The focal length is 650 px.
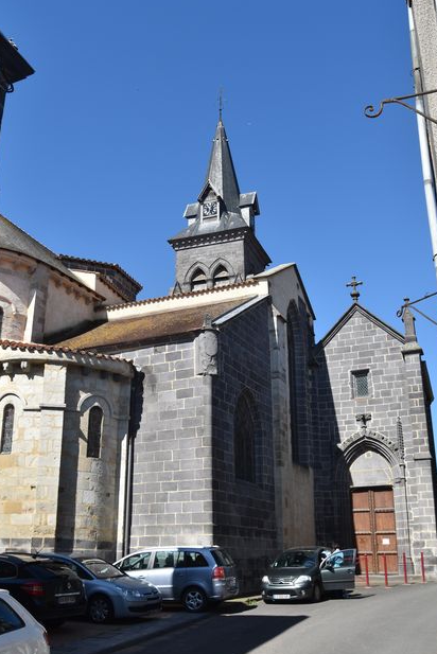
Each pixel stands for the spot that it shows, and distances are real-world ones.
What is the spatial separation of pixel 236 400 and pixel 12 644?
14178 millimetres

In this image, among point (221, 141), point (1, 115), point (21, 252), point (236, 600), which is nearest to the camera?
point (1, 115)

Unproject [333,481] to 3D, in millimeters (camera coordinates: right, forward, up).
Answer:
(4510, 25443, -6071)

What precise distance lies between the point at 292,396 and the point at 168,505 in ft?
31.2

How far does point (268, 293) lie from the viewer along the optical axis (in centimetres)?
2300

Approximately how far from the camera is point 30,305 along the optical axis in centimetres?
2178

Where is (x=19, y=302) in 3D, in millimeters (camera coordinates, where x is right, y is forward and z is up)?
(-6678, 21634, 819)

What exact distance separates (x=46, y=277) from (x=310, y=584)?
1333 cm

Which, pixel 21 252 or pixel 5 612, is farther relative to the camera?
pixel 21 252

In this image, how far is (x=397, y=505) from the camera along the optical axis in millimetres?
23897

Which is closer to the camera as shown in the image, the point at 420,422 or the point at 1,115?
the point at 1,115

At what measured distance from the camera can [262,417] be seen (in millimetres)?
21038

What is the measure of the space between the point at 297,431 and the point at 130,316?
25.9ft

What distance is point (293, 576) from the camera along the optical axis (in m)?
15.2

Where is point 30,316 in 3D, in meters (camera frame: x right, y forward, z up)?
(-6.33, 21.67, 0.36)

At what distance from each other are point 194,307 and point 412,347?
29.1ft

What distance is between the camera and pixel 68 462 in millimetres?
16844

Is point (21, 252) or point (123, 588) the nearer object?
point (123, 588)

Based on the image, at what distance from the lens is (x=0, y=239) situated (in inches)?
866

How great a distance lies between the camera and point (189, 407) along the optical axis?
57.7ft

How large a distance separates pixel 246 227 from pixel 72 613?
80.8 feet

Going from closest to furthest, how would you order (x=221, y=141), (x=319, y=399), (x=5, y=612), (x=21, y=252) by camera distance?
1. (x=5, y=612)
2. (x=21, y=252)
3. (x=319, y=399)
4. (x=221, y=141)

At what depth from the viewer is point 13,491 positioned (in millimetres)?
16370
